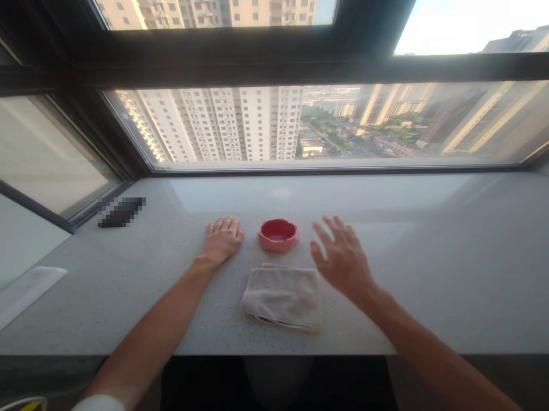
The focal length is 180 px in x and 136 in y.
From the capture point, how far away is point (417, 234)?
1221 millimetres

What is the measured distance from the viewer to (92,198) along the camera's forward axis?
2.025ft

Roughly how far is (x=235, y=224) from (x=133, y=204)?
0.47 meters

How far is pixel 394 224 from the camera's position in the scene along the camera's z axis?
1087mm

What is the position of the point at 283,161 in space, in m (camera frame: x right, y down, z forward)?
(0.040, -0.272, 0.820)

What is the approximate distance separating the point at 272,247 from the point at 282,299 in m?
0.14

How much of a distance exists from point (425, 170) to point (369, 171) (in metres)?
0.28

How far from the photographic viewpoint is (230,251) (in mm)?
422

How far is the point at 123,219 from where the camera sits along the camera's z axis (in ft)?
1.75

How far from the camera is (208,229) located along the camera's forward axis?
0.50 meters

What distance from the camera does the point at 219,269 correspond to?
409 millimetres

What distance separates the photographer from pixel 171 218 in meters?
0.57

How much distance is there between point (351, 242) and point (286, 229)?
0.18m

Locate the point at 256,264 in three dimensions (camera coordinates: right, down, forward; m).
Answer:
(-0.045, 0.190, 0.428)

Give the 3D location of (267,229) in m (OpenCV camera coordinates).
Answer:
(-0.020, 0.087, 0.477)

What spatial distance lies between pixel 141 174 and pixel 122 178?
0.08m

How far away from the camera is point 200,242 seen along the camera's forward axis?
477 millimetres
